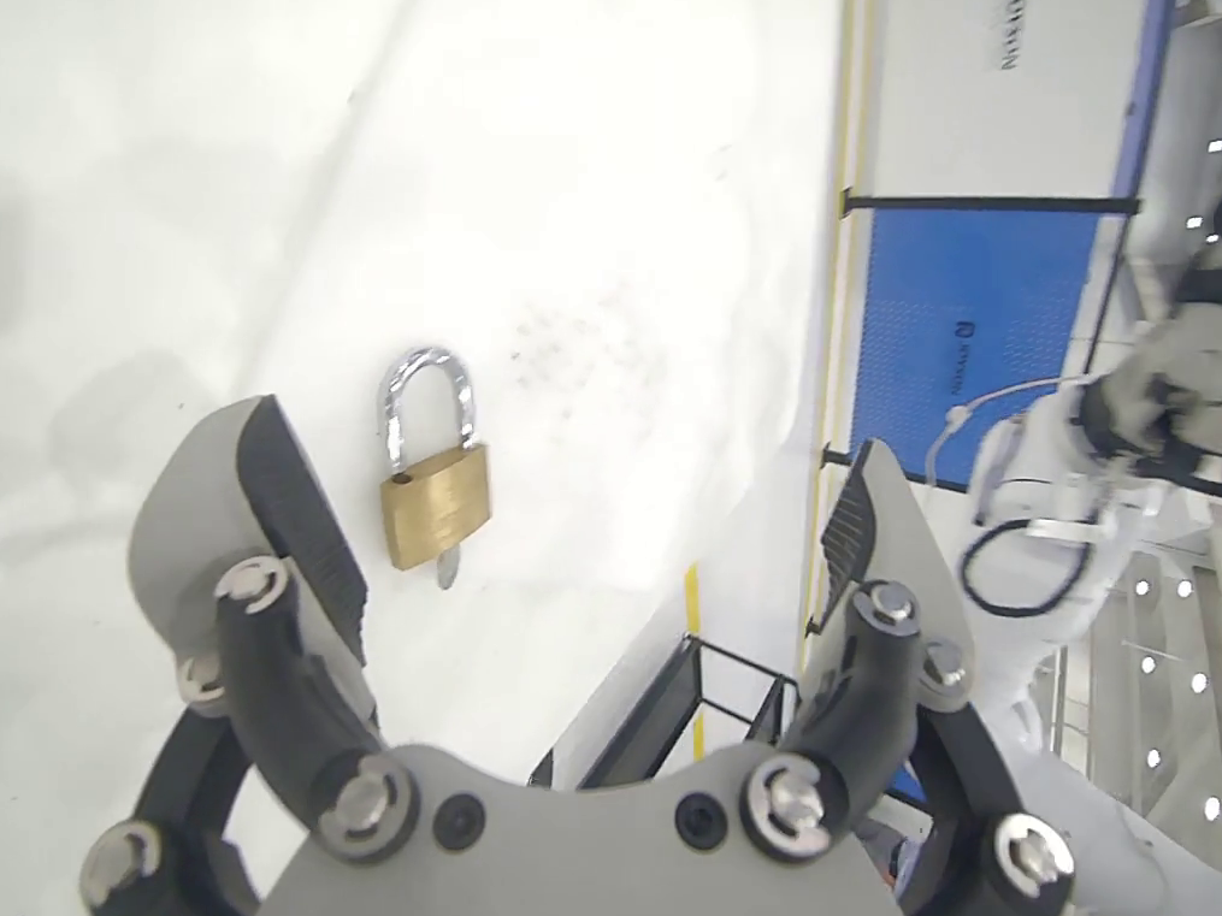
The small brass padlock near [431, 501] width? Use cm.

3.7

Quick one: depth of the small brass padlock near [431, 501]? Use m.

0.209

